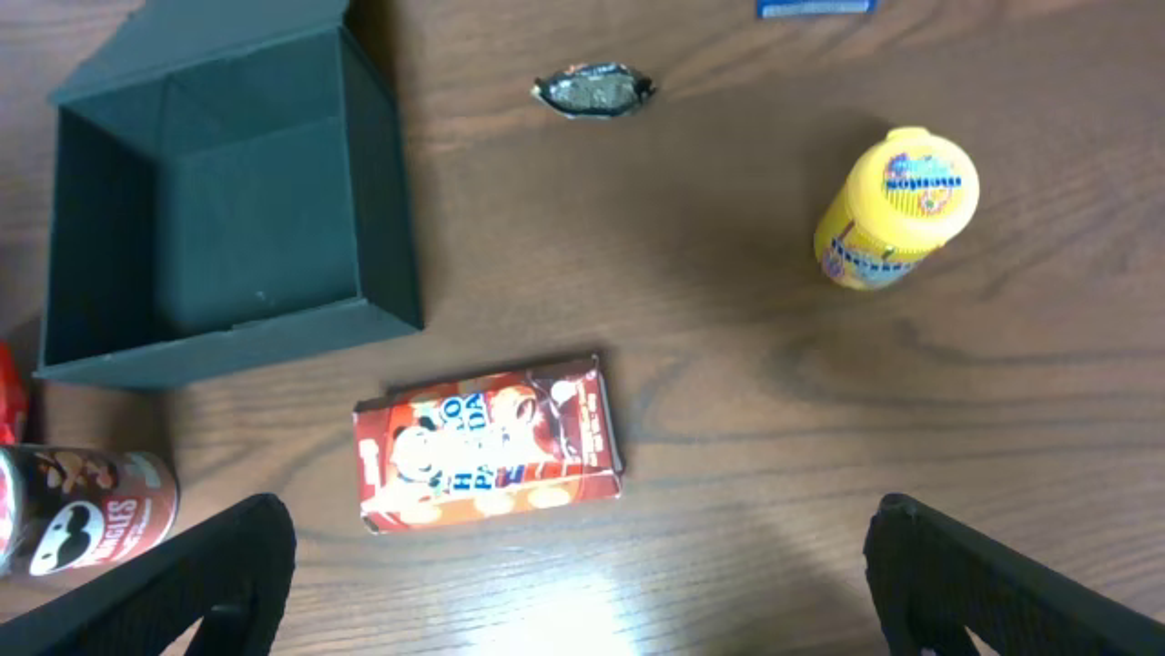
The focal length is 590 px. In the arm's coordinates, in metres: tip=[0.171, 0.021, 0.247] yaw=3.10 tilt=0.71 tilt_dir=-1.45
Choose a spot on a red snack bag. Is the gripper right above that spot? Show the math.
Red snack bag: pixel (483, 447)
Going straight down, the gripper lands at: (642, 503)
Offset right in the image: about -0.082 m
Offset up in the image: about 0.029 m
Image right, in the arm's axes = (cos(yaw), sin(yaw)) = (cos(3.10), sin(3.10)) = (-0.999, 0.042)
Image up, in the arm's axes = (-sin(yaw), cos(yaw)) = (-0.042, -0.999)
Move = offset right * image right + offset up * image up = -0.082 * (-0.999, 0.042) + 0.029 * (-0.042, -0.999) = (0.081, -0.032) m
New position = tip + move = (0.171, 0.021) + (0.081, -0.032) = (0.252, -0.011) m
Length of the move = sqrt(0.081^2 + (-0.032)^2) = 0.087 m
Lined up (within 0.02 m)? 0.087 >= 0.02, so no
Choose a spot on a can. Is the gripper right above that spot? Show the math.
Can: pixel (903, 206)
Going straight down, the gripper lands at: (642, 503)
Offset right in the image: about 0.128 m
Offset up in the image: about 0.133 m
Image right, in the arm's axes = (cos(yaw), sin(yaw)) = (cos(3.10), sin(3.10)) = (-0.999, 0.042)
Image up, in the arm's axes = (-sin(yaw), cos(yaw)) = (-0.042, -0.999)
Move = offset right * image right + offset up * image up = 0.128 * (-0.999, 0.042) + 0.133 * (-0.042, -0.999) = (-0.133, -0.127) m
New position = tip + move = (0.171, 0.021) + (-0.133, -0.127) = (0.038, -0.106) m
Length of the move = sqrt((-0.133)^2 + (-0.127)^2) = 0.184 m
Lined up (within 0.02 m)? 0.184 >= 0.02, so no
